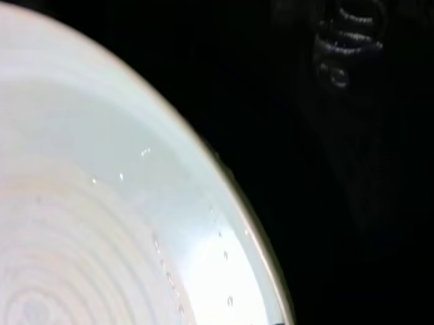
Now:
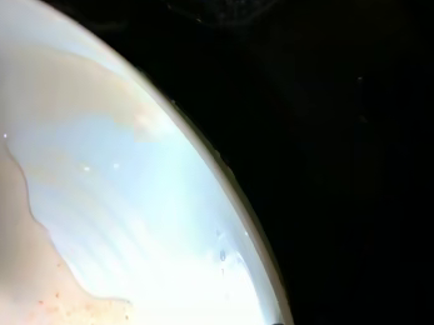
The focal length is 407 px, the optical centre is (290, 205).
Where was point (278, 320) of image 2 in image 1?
moved
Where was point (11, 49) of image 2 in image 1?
out of view
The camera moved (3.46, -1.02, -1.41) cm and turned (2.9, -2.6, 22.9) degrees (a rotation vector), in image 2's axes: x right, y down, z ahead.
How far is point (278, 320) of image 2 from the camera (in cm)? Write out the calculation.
Same point in image 1: it moved, so can't triangulate
Estimated depth ≈ 9.8 cm
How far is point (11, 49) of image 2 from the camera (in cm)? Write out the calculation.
Same point in image 1: out of view, so can't triangulate
Estimated depth ≈ 10.4 cm
